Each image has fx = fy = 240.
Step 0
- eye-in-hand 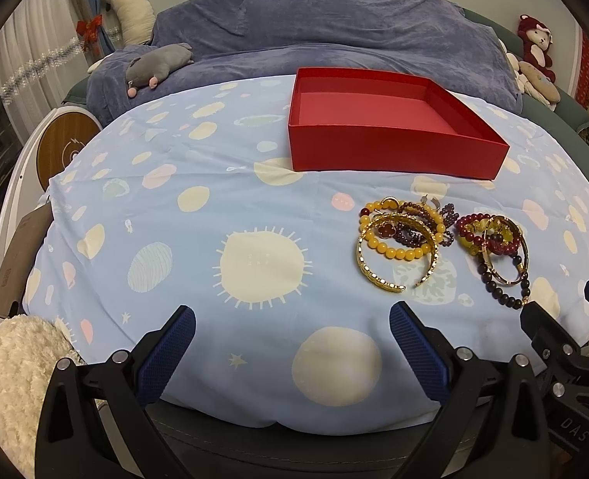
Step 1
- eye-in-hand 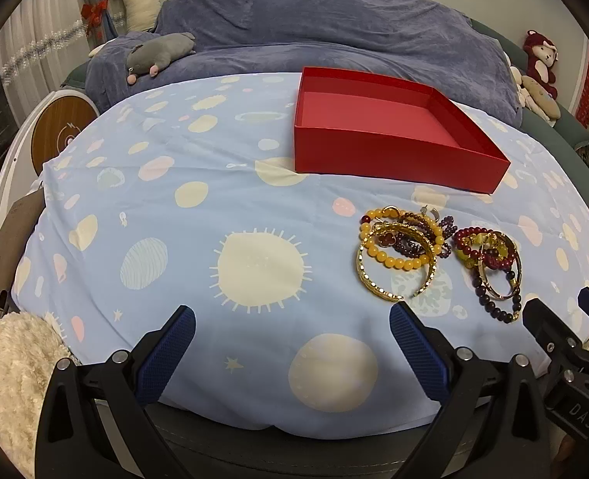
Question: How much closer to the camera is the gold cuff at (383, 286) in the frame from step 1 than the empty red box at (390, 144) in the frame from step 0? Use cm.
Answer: 3.6 centimetres

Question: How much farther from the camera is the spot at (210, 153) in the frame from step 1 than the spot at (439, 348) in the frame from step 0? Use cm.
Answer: 17.2 centimetres

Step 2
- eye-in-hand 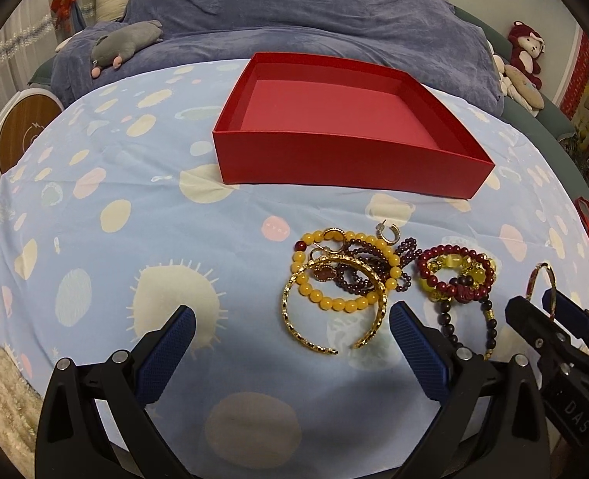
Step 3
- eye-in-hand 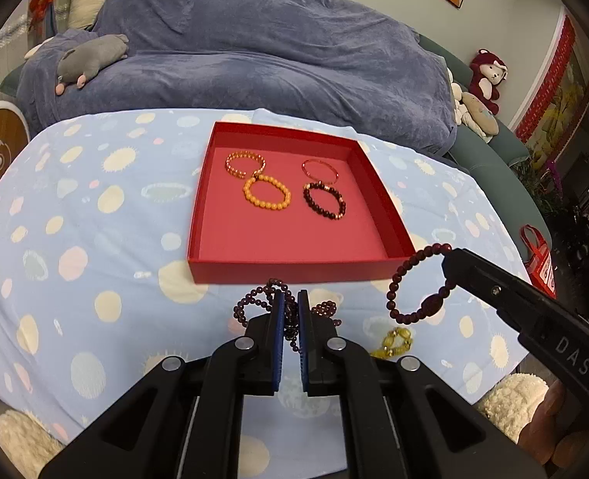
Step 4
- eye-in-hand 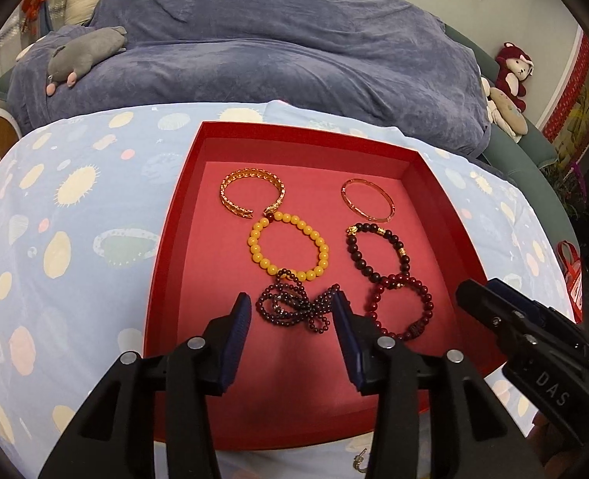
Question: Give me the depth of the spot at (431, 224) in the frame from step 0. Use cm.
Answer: 16.2 centimetres

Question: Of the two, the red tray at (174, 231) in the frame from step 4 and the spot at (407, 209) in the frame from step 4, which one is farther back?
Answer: the spot at (407, 209) in the frame from step 4

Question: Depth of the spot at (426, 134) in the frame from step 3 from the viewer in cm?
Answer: 98.0 centimetres

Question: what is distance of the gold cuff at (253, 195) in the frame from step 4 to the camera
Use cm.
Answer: 21.3 centimetres

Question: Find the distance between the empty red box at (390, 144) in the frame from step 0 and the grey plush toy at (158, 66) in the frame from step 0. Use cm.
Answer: 116.7 centimetres

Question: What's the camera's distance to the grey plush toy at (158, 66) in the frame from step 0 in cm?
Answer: 75.9 centimetres

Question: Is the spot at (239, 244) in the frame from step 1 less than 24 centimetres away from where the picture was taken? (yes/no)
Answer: yes

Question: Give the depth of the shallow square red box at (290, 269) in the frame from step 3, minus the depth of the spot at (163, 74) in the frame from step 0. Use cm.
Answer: -57.3 centimetres

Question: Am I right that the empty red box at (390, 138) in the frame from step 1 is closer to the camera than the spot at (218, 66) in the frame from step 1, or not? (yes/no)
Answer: yes

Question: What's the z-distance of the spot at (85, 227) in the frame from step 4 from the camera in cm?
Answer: 15.9 centimetres

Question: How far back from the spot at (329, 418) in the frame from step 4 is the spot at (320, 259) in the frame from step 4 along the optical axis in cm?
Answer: 6.3 centimetres

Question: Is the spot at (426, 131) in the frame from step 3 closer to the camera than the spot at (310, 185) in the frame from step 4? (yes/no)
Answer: no

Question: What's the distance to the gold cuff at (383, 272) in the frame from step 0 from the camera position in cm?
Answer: 15.2 centimetres

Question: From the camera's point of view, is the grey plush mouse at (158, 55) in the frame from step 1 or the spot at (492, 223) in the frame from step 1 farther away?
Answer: the grey plush mouse at (158, 55) in the frame from step 1

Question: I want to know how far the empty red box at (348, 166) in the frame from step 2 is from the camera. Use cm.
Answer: 16.5 centimetres

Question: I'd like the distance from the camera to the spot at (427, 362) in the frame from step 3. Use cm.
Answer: 22.4 centimetres

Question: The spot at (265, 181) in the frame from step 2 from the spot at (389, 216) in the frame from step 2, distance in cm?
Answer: 9.9 centimetres

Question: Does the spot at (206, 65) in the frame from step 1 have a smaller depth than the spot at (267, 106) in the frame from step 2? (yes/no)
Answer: no

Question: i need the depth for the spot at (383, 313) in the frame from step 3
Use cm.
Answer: 25.1 centimetres

